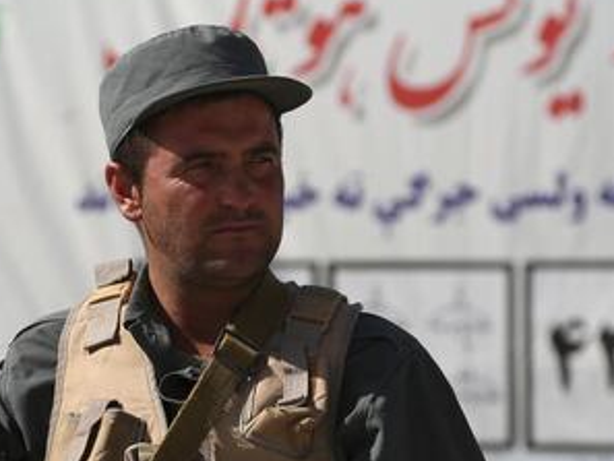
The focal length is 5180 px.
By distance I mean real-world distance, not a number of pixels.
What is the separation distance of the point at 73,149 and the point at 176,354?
1627 cm

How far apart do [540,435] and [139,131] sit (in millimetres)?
15637

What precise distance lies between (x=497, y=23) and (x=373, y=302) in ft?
4.11

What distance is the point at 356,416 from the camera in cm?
491

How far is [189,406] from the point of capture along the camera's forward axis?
192 inches

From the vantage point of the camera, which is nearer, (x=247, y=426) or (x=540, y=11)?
(x=247, y=426)

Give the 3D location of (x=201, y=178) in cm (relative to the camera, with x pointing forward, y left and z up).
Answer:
(503, 10, 5)

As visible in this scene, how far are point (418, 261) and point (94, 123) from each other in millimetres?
1532

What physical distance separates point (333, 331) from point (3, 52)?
54.7ft

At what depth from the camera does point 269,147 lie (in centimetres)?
506

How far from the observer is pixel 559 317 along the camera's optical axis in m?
20.9

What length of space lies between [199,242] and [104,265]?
30 centimetres

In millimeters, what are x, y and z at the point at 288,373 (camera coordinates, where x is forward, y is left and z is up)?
(4914, 18, -135)

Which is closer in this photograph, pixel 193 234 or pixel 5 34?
pixel 193 234

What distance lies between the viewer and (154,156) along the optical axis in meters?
5.08

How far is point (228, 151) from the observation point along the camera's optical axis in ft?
16.5

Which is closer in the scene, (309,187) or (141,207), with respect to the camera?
(141,207)

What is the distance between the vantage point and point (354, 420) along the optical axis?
4.92 meters

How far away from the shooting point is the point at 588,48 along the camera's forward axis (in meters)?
21.1

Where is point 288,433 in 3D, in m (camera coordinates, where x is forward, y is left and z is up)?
(4.89, 0.02, -0.19)

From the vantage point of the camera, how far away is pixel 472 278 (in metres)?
21.0
